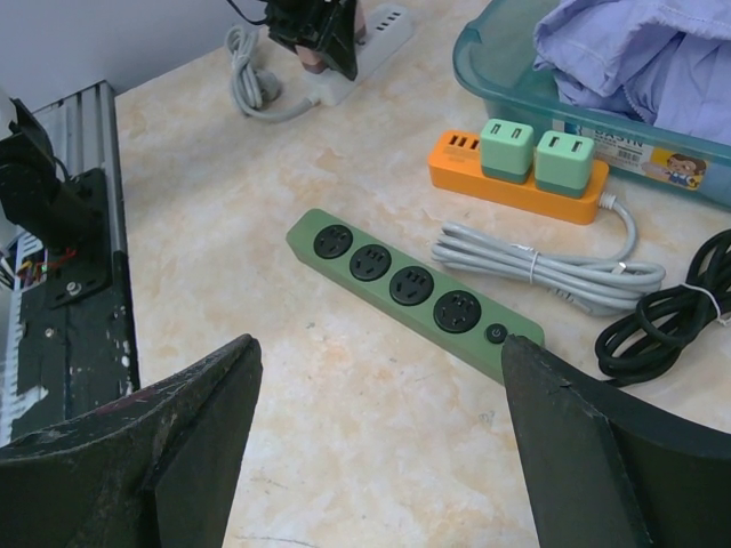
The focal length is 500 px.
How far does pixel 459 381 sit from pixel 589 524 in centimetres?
29.7

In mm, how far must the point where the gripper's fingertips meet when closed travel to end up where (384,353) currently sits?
262

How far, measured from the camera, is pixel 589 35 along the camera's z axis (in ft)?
1.440

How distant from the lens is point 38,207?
19.99 inches

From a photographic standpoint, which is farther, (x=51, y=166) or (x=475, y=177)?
(x=51, y=166)

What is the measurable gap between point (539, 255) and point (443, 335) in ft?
0.326

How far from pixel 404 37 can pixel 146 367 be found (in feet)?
1.598

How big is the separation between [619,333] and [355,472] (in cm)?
21.3

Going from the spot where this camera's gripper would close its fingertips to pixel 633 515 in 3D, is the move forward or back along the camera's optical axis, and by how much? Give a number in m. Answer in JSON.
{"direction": "back", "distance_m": 0.080}

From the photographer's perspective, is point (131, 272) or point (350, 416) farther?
point (131, 272)

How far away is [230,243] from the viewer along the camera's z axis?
0.522 meters

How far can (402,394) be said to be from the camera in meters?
0.384

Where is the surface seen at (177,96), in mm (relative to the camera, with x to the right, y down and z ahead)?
(-259, -246, 701)

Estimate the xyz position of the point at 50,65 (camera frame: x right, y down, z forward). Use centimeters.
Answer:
(-45.2, -30.0, 73.8)

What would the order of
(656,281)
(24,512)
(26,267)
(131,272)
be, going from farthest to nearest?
(26,267), (131,272), (656,281), (24,512)

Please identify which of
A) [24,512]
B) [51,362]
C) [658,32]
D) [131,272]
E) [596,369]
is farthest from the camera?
[131,272]

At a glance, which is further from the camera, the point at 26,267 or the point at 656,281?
the point at 26,267

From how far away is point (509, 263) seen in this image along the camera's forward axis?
377 millimetres

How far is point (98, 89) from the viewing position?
0.764m

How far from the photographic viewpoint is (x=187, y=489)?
3.81 inches

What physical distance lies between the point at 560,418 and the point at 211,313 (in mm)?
425

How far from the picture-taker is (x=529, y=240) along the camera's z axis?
424mm

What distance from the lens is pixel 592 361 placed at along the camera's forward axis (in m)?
0.355

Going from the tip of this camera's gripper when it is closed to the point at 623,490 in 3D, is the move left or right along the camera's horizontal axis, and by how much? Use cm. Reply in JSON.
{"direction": "right", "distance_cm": 3.3}

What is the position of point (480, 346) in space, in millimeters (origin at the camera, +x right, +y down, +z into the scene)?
(84, 53, 357)

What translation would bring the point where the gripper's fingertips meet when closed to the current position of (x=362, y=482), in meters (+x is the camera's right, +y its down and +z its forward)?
(-0.008, 0.130, 0.209)

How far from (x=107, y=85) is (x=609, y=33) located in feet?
2.293
